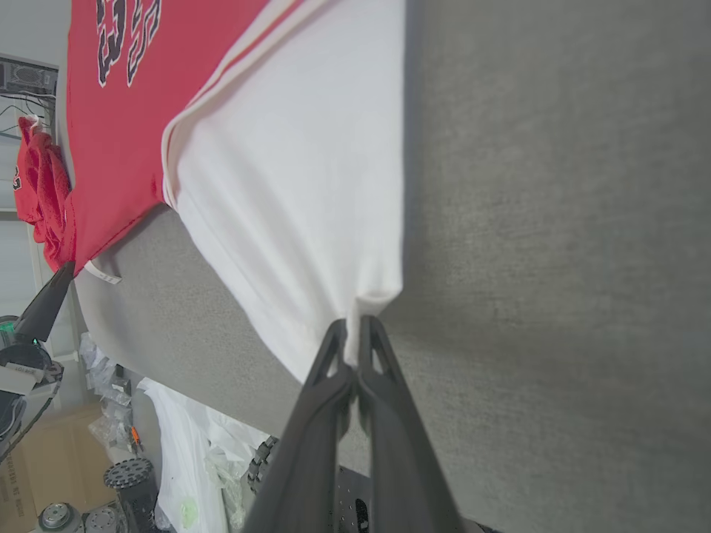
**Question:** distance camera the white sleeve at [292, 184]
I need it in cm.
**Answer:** 13.1 centimeters.

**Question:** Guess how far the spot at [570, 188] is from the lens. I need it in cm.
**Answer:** 7.6 centimeters.

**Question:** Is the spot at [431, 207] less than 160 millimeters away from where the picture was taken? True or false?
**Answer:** True.

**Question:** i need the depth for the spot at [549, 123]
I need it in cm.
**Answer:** 7.7 centimeters.

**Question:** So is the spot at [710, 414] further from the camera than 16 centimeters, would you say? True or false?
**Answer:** False.

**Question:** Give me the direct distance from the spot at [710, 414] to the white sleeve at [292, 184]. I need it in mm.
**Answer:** 123 millimeters.

